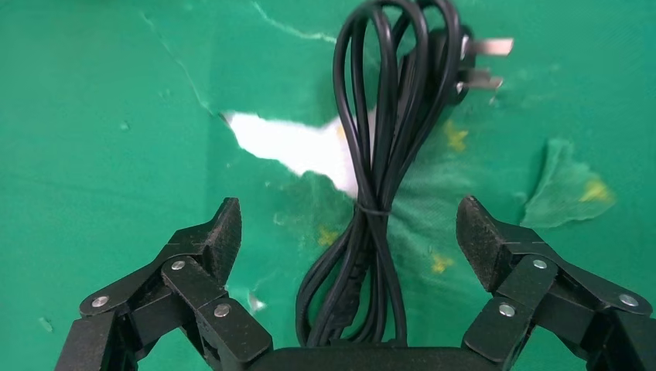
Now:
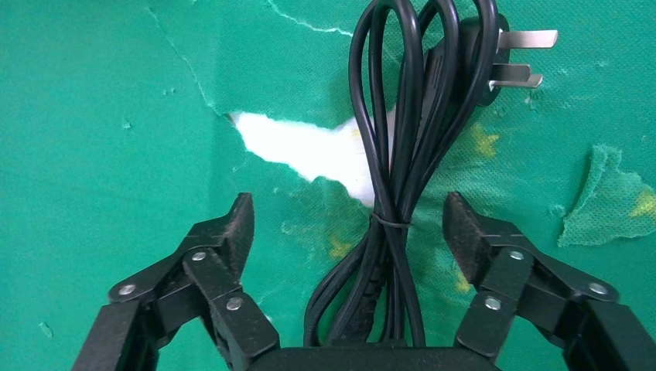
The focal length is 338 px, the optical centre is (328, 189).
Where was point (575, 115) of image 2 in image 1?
[532, 113]
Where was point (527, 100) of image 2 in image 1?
[491, 100]
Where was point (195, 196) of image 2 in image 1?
[191, 192]
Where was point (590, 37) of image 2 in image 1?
[543, 44]
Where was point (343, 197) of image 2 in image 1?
[330, 189]
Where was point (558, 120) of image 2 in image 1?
[518, 117]
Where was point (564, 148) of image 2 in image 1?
[524, 141]
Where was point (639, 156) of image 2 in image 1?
[586, 148]
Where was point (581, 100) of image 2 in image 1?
[537, 100]
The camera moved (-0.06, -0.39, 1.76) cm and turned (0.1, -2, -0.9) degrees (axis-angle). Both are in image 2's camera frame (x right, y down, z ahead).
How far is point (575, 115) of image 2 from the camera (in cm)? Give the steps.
In image 1: (532, 113)
Lens distortion: small
Without the rotation = (532, 113) rotated by (-0.1, 2, 0.9) degrees = (550, 115)
Shift in x = 550 - 575 = -25 px
Pixels from centre = 550 - 328 = 222 px
Depth = (focal length × move right - pixels from centre × move ahead) / shift = (338 × (-0.06) - 222 × 1.76) / (-25) = (-20.28 - 390.72) / (-25) = -411 / (-25) = 16.4 cm
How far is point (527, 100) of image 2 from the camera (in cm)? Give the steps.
In image 1: (491, 100)
Lens distortion: small
Without the rotation = (491, 100) rotated by (-0.1, 2, 0.9) degrees = (507, 102)
Shift in x = 507 - 527 = -20 px
Pixels from centre = 507 - 328 = 179 px
Depth = (focal length × move right - pixels from centre × move ahead) / shift = (338 × (-0.06) - 179 × 1.76) / (-20) = (-20.28 - 315.04) / (-20) = -335.32 / (-20) = 16.8 cm
